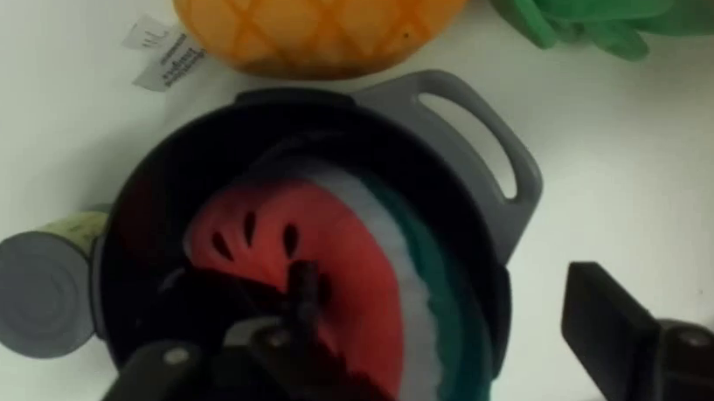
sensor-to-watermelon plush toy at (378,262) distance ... 162 millimetres
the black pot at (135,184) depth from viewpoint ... 171 millimetres
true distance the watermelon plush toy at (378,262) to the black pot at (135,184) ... 69 millimetres
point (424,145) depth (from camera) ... 167 millimetres
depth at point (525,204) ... 170 millimetres
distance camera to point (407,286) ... 157 millimetres
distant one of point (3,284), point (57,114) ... point (57,114)
